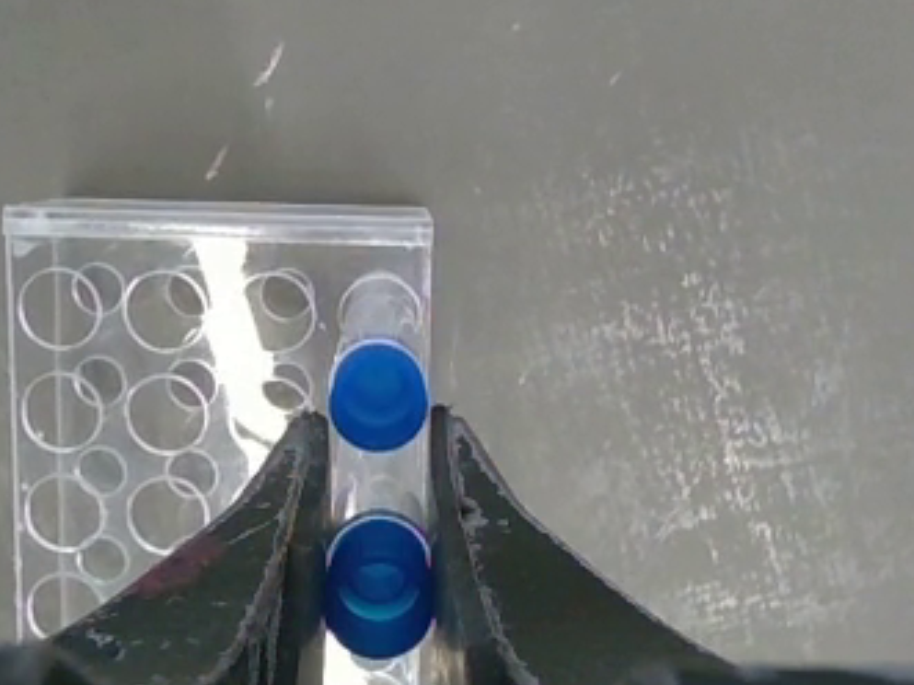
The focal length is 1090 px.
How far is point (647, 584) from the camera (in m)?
0.236
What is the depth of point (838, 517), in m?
0.235
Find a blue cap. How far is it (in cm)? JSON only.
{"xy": [379, 559], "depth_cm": 12.1}
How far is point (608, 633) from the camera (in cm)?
7.9
